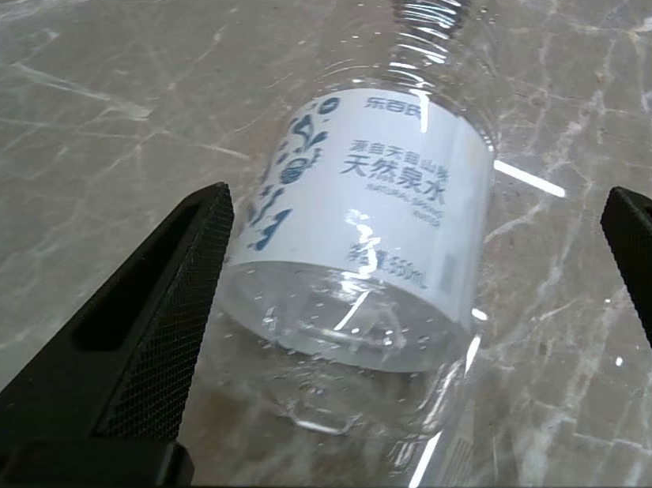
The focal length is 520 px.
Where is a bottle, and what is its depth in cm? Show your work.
Position in the image: (405, 141)
Endpoints: (268, 163), (485, 213)
Apparent size = sqrt((485 - 268)^2 + (213 - 163)^2) = 223 px
True size: about 5.6 cm
Distance from the camera = focal length * true size / apparent size = 520 * 5.6 / 223 = 13.1 cm
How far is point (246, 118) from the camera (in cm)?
21.0
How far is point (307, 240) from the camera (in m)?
0.109
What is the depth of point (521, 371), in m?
0.160
